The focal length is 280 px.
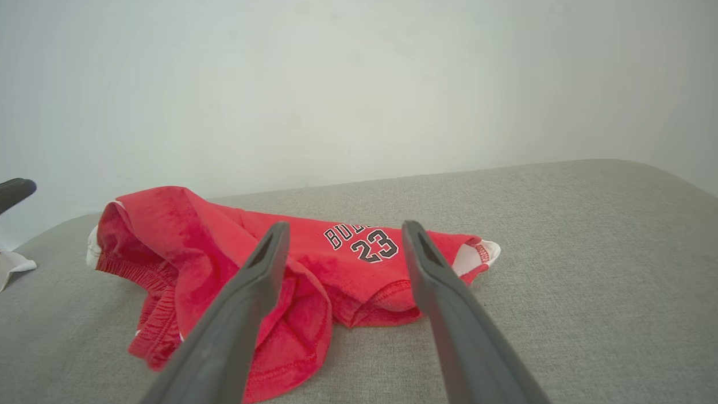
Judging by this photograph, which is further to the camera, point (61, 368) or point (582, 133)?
point (582, 133)

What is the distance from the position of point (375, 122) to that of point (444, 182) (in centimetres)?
21.2

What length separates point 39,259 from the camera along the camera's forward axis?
0.361 metres

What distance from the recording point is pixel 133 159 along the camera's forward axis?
612mm

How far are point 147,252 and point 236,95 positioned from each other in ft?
1.247

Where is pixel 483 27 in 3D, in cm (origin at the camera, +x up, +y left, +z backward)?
(27.8, -19.9, -44.3)

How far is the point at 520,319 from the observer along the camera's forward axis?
0.191 metres

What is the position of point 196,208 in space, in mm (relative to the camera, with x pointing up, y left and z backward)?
(-5, 123, -211)

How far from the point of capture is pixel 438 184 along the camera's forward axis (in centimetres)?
38.0

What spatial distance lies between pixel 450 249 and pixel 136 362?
24.9 centimetres

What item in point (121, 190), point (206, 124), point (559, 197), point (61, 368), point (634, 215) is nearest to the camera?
point (61, 368)

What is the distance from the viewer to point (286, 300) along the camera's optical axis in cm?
19.3

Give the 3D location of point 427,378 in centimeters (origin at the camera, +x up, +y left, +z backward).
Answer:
(-10.6, -4.1, -16.9)

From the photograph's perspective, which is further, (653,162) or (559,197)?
(653,162)

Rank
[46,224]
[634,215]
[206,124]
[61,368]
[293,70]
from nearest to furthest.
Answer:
1. [61,368]
2. [634,215]
3. [293,70]
4. [206,124]
5. [46,224]

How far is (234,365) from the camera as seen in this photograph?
0.205 ft

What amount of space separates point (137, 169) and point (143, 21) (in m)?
0.314

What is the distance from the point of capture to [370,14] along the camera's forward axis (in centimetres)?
44.7

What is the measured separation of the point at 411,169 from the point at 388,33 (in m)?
0.247

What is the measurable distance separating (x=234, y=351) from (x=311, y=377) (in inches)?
5.52

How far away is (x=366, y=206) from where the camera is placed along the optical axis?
347 mm

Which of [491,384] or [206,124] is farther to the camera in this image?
[206,124]

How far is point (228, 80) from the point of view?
0.514 metres
